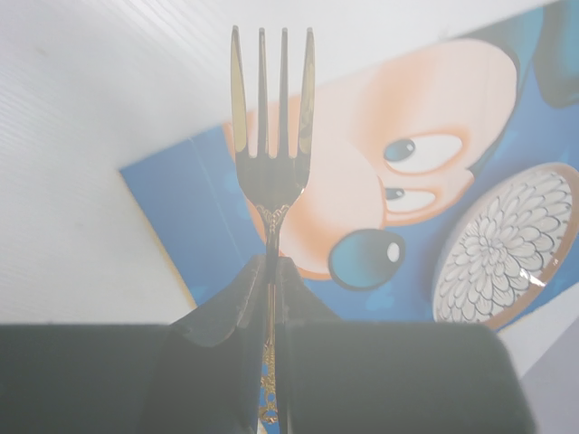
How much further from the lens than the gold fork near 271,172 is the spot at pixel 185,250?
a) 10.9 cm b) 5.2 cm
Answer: a
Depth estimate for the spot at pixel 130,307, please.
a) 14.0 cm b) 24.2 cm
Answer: b
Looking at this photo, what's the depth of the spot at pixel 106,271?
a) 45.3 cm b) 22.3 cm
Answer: b
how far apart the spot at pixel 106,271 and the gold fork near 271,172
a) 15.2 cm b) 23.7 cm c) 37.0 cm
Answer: a
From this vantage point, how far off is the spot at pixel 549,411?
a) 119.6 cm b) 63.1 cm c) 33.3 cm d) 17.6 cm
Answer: b
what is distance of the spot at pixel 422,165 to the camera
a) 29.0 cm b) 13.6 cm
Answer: a
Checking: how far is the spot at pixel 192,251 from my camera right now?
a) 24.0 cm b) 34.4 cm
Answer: a
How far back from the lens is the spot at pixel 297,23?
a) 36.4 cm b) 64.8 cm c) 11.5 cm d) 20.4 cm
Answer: d
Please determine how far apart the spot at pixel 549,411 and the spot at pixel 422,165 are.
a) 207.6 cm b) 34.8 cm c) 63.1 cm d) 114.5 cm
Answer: c
